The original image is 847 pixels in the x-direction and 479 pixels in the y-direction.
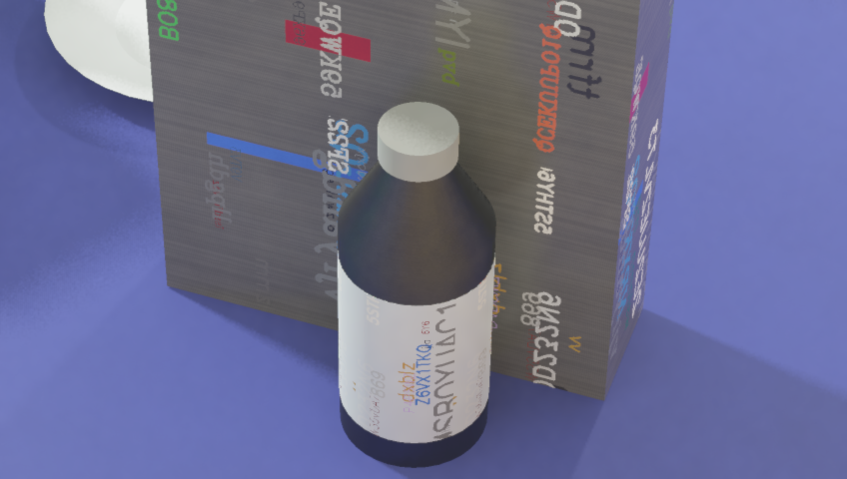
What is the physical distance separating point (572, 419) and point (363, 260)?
138 millimetres

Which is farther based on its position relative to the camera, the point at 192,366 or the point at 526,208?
the point at 192,366

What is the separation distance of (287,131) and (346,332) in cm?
8.4

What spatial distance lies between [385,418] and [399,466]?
1.07 inches

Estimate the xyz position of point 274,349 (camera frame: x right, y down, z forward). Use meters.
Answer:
(-0.062, 0.046, 1.102)

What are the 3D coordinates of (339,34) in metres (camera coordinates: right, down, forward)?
(-0.032, -0.078, 0.998)

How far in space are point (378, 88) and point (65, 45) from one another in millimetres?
260

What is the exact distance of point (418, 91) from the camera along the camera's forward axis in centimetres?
100.3

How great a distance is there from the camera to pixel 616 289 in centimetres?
104.4

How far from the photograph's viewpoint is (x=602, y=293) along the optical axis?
3.418ft

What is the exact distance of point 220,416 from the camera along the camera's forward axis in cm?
107.5

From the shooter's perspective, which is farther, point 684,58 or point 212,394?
point 684,58

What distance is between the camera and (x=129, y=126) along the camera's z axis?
1.203 metres

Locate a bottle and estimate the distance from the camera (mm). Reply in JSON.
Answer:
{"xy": [416, 295], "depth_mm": 989}

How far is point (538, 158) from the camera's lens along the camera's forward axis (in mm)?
1005

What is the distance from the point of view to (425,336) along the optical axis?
100.4cm

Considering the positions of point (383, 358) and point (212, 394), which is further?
point (212, 394)

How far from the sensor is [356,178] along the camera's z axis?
104.6 cm
